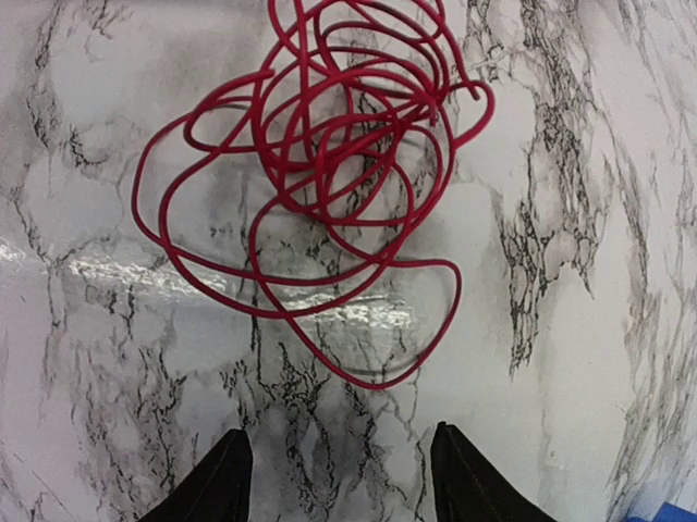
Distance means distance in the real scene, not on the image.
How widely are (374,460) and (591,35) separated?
252 mm

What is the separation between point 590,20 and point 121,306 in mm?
285

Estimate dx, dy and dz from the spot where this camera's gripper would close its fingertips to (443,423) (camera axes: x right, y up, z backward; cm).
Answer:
(3.7, -0.9, -3.3)

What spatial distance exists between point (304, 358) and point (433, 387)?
49mm

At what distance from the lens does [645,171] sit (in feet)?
0.538

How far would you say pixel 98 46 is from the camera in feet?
0.346

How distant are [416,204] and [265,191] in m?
0.052

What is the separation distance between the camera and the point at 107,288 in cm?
10.5

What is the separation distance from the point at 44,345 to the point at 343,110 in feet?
0.436

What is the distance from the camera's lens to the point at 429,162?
0.131 metres

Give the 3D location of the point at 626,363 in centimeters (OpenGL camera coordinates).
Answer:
(15.2, -5.6, -15.4)

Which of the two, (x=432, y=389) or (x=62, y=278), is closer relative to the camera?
(x=62, y=278)

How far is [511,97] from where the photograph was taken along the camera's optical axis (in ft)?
0.466

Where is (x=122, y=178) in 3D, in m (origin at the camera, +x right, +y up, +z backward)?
(-0.071, 0.026, -0.107)

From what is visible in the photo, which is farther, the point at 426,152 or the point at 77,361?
the point at 426,152

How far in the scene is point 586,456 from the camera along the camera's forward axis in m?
0.146

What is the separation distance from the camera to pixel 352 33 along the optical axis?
127 mm

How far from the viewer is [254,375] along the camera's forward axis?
0.375 feet

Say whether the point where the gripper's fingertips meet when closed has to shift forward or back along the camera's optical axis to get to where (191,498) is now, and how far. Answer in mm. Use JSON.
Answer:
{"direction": "back", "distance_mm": 33}

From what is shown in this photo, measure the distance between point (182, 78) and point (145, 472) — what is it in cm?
13.8

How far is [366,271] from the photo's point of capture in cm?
12.4

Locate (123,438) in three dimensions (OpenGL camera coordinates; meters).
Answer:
(-0.073, -0.061, -0.103)

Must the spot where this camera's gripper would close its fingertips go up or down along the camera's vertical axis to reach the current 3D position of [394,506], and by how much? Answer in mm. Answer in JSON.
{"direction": "down", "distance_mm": 44}

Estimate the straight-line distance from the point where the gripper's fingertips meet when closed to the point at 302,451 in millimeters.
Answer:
30

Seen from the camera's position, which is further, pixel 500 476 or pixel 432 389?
pixel 432 389
